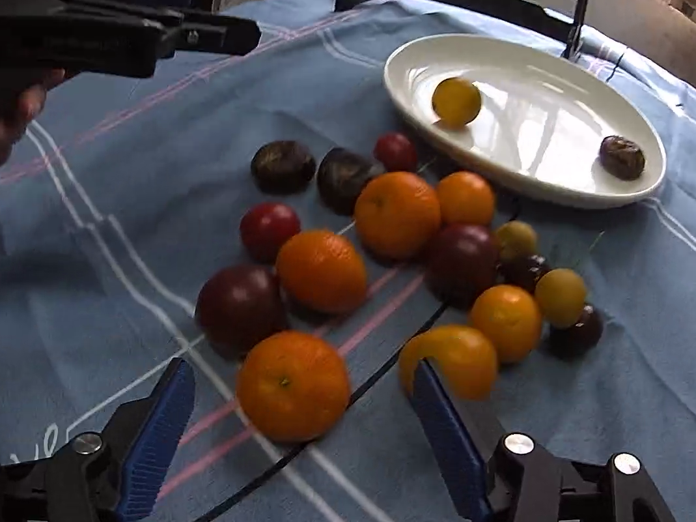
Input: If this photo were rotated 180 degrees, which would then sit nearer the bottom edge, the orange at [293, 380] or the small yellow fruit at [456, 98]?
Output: the small yellow fruit
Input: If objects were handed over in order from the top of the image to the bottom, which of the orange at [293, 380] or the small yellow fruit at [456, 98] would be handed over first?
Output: the small yellow fruit
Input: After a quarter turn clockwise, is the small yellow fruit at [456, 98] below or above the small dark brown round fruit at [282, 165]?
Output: below
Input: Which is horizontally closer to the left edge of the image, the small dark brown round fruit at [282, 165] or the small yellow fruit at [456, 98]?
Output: the small dark brown round fruit
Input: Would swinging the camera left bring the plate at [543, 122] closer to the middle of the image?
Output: no
